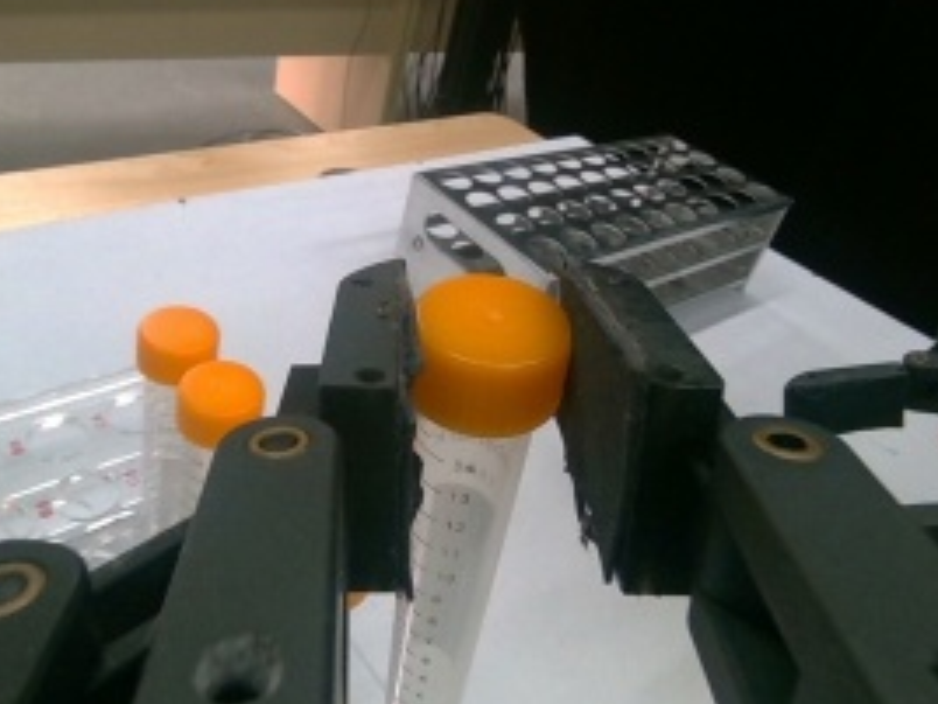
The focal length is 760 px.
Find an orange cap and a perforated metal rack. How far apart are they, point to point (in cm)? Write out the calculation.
Orange cap: pixel (495, 327), depth ≈ 10.1 cm
Perforated metal rack: pixel (635, 204), depth ≈ 43.4 cm
Gap in the image plane ≈ 13.6 cm
Depth gap = 43.4 - 10.1 = 33.3 cm
Total distance = √(gap in the image plane² + depth gap²) = √(13.6² + 33.3²) = 36.0 cm
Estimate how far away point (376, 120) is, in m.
2.00
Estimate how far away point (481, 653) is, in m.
0.27
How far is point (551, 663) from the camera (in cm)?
27.5
